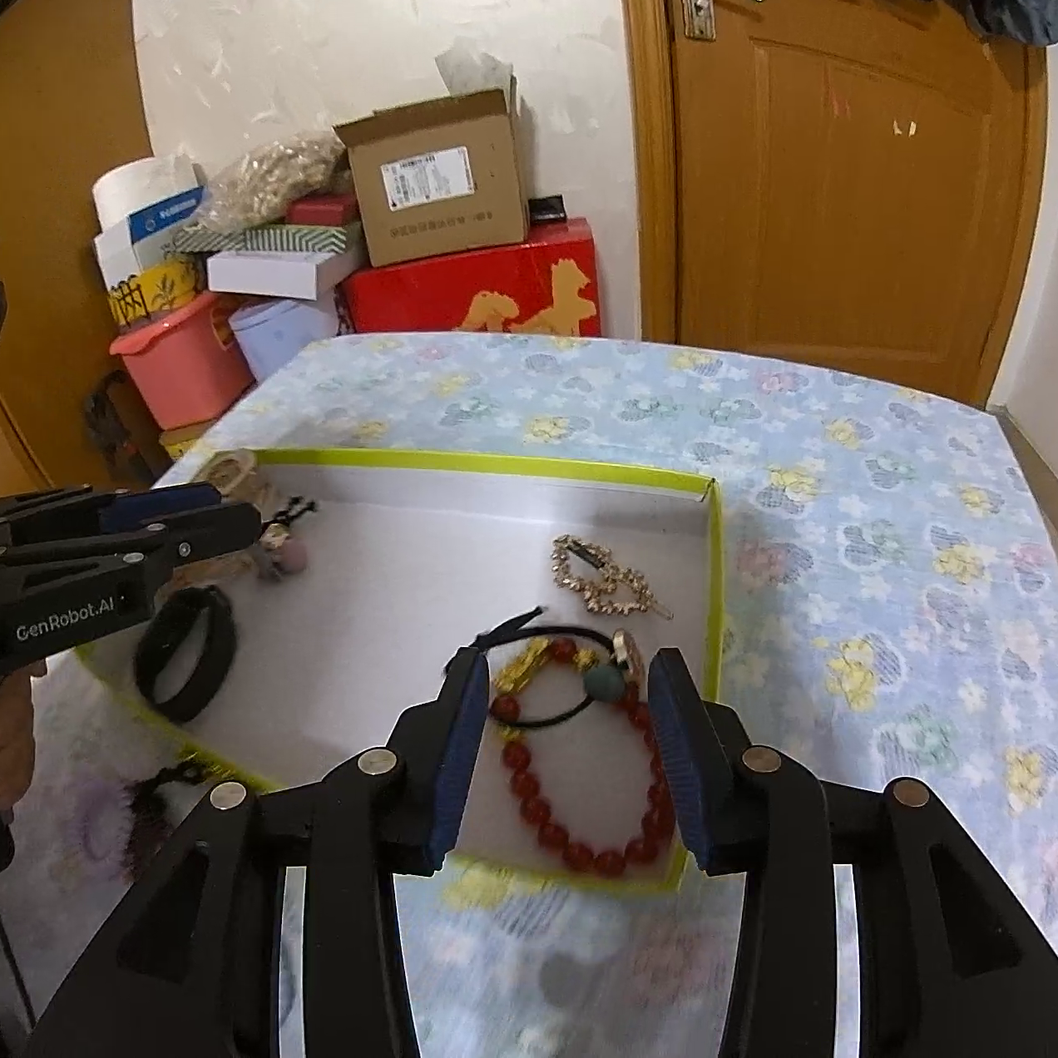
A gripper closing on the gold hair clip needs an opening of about 0.9 in.
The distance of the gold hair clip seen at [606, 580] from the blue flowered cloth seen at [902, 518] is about 6.0 in.
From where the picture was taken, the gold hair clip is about 7.7 in away.
